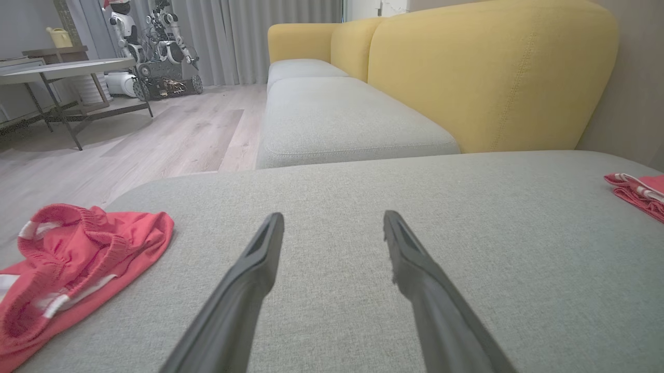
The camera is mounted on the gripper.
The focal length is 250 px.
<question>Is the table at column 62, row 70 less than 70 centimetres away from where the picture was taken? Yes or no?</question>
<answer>No</answer>
